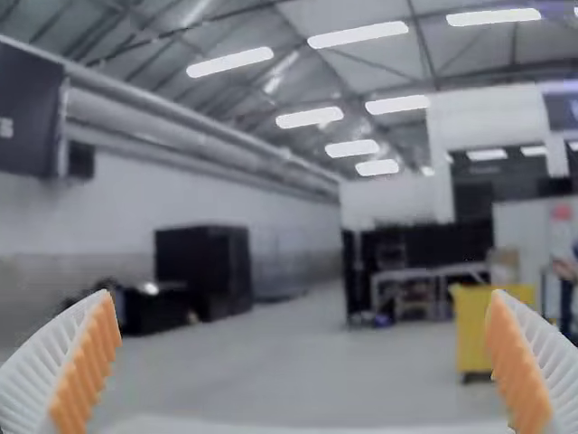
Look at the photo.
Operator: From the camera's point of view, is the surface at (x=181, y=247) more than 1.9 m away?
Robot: yes
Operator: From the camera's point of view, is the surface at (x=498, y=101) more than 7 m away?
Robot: no
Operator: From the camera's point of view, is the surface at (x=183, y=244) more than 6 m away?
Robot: no
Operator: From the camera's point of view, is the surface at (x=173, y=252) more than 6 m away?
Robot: no
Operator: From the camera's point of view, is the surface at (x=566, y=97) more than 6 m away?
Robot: no
